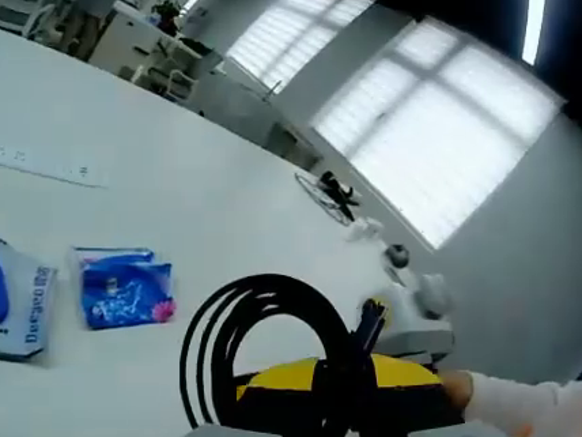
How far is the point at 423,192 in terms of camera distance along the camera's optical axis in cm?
211.3

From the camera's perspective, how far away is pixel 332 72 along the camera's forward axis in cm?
281.2

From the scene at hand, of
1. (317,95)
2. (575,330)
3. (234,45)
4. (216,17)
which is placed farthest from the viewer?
(216,17)

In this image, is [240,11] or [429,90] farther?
[240,11]

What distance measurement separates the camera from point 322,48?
9.747 feet

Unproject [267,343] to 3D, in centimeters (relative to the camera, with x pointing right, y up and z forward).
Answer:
(-4.1, -18.5, 40.2)

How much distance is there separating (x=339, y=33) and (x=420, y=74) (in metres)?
1.24

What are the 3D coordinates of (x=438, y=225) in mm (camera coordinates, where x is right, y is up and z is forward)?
(1128, -46, 2005)

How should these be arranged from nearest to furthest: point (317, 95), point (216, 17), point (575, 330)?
point (575, 330) < point (317, 95) < point (216, 17)

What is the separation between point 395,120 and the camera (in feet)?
7.68

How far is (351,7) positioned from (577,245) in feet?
11.68

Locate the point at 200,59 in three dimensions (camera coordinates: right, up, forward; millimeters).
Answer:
(-1104, 1788, 2812)

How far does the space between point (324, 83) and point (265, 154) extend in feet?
6.33

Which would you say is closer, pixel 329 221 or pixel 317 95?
pixel 329 221

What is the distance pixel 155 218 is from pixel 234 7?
5.76m

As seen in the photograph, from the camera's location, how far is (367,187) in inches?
93.02

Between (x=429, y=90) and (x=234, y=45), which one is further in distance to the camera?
(x=234, y=45)

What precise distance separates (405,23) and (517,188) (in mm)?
2094

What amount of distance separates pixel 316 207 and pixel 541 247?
5.649 ft

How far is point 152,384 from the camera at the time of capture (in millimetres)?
235

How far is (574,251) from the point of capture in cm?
131.1

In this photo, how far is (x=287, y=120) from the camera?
9.540 feet

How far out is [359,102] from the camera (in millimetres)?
2576
